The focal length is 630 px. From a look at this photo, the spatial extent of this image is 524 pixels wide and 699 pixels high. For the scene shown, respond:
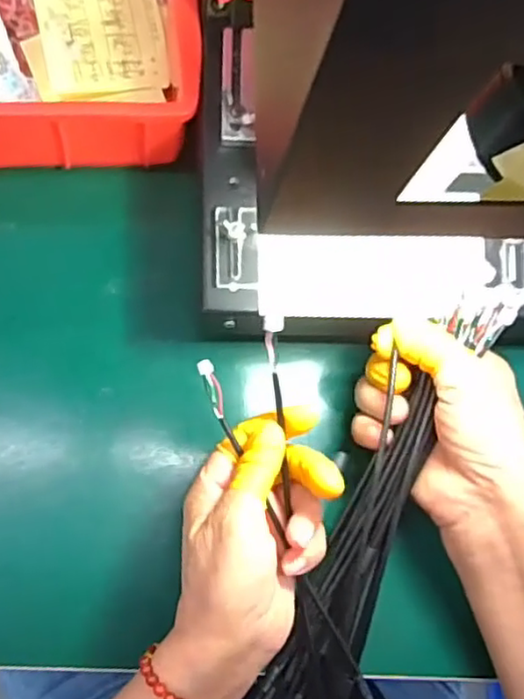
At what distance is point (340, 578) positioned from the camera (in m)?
0.329

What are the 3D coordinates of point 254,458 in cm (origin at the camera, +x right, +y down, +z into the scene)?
(-0.4, 5.3, 29.8)

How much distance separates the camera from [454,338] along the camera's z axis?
32.8 centimetres

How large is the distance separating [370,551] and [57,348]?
0.214 m

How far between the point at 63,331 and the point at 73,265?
0.132 feet

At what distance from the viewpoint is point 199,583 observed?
273 millimetres

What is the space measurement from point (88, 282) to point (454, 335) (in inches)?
8.10

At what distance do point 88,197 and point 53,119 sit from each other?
48 mm

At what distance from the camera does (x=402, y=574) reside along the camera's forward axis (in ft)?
1.184

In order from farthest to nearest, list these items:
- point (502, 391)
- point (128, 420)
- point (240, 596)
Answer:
1. point (128, 420)
2. point (502, 391)
3. point (240, 596)

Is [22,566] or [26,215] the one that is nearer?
[22,566]

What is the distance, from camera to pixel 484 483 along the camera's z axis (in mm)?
301

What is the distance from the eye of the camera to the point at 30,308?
37.3 centimetres

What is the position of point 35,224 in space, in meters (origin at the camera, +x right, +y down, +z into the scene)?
(-0.139, -0.075, 0.384)

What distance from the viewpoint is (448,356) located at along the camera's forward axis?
0.319 m

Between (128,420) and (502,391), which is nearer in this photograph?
(502,391)

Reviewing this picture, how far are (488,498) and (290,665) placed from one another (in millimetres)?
137

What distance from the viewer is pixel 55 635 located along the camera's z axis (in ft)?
1.057

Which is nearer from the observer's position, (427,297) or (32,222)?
(427,297)

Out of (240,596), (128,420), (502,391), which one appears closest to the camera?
(240,596)

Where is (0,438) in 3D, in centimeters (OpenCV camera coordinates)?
(-15.4, 5.1, 34.7)

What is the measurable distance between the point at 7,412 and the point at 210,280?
144 mm

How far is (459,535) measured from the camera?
1.037 feet
